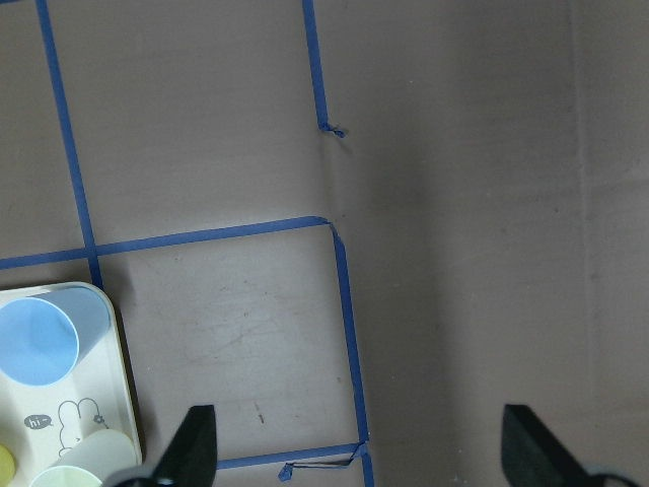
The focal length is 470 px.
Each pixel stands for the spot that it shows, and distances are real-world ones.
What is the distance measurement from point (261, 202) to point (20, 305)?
0.229 metres

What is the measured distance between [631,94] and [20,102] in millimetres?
573

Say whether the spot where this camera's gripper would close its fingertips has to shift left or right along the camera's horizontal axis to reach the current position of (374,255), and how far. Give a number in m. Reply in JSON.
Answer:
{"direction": "right", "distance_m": 0.034}

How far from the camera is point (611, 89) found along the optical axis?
17.33 inches

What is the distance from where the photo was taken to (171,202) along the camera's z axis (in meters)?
0.453

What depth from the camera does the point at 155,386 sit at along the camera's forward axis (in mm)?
479

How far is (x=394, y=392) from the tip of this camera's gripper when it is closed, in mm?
338

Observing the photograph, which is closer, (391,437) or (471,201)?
(471,201)

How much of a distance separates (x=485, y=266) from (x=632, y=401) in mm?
213

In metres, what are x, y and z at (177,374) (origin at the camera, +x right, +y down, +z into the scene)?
(-0.151, 0.131, 0.477)

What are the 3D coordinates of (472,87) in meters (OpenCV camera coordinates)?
(0.135, -0.147, 0.439)

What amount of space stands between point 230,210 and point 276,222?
4.5cm

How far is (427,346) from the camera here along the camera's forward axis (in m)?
0.473

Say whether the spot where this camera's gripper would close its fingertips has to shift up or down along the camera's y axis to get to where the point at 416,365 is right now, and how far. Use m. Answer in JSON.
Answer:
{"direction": "down", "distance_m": 0.064}

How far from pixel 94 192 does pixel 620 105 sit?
19.92 inches

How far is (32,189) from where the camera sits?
45.1cm

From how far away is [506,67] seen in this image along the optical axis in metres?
0.437

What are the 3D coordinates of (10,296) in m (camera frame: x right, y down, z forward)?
(-0.314, 0.051, 0.465)

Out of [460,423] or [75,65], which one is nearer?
[75,65]

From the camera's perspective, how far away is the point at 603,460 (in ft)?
1.611

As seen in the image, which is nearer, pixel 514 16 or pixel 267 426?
pixel 514 16

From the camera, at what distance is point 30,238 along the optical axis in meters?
0.458

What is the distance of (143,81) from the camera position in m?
0.437

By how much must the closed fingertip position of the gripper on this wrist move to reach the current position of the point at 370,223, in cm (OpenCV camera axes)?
(3.0, -7.9, 29.6)

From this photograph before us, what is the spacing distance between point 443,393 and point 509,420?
360 millimetres
